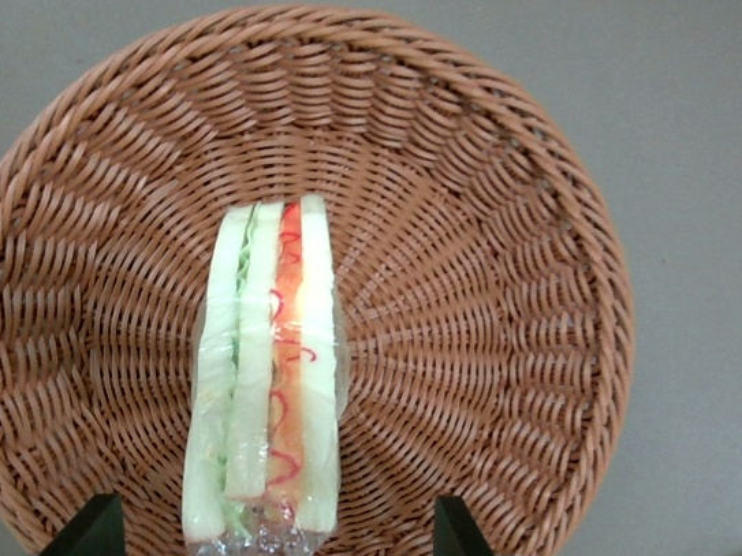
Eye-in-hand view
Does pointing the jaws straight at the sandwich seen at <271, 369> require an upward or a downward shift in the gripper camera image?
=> up
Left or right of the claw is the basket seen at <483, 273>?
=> right
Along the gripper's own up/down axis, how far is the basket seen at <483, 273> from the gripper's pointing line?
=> 0.065 m up
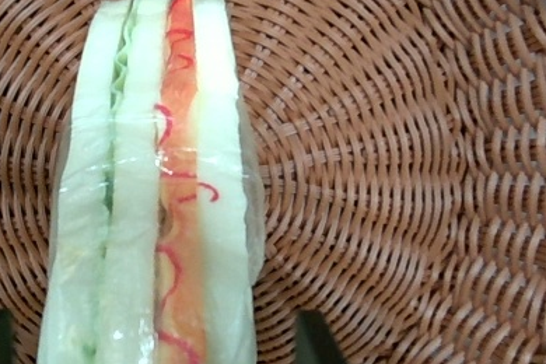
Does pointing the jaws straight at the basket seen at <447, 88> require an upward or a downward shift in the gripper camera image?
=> up
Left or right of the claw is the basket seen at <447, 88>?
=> right
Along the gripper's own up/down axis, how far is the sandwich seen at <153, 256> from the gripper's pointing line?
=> 0.032 m up
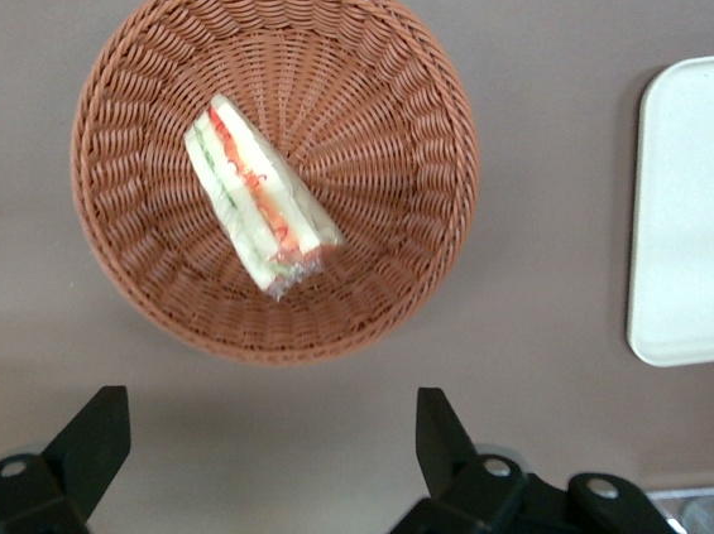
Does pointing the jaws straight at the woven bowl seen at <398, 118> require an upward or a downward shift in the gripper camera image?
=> up
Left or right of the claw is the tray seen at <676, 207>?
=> right
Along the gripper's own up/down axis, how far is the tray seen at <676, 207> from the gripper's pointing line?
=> 0.036 m up
